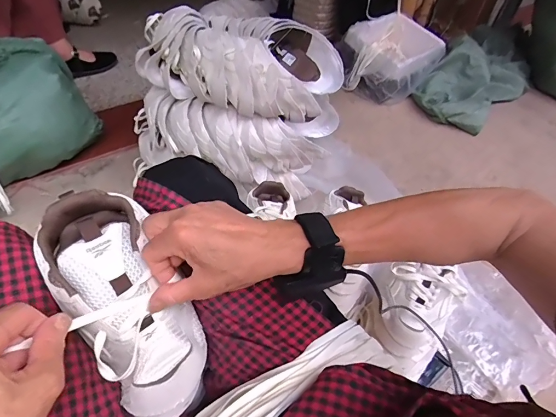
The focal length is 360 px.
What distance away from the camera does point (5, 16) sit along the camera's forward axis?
0.989 m

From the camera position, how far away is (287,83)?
75.6 cm

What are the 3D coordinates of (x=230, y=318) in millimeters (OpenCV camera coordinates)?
(-48, 112, 366)

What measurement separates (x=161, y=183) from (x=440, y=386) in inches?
27.80

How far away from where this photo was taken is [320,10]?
4.381 ft

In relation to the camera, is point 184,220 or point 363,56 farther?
point 363,56

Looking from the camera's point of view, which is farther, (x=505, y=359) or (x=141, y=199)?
(x=505, y=359)

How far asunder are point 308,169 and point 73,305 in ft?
2.622

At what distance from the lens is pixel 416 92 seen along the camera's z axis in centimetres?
132.8

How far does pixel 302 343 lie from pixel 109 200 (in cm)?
23.9

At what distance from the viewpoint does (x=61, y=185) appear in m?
0.895

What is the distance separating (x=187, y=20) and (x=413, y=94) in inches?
34.47

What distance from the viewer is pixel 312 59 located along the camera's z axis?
0.866 m

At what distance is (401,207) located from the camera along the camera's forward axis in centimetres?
32.1

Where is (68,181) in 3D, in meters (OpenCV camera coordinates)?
(-0.529, -0.069, 0.899)

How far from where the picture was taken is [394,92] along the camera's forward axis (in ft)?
4.011

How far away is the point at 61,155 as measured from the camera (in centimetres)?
82.8

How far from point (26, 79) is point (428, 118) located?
1188mm

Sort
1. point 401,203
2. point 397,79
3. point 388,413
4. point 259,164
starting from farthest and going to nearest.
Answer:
point 397,79, point 259,164, point 401,203, point 388,413

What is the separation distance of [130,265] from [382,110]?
112.5cm

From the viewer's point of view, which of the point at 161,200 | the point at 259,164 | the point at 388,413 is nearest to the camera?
the point at 388,413

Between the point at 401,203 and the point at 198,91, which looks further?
the point at 198,91

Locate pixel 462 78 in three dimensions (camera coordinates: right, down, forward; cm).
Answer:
(68.9, -48.8, 132.2)
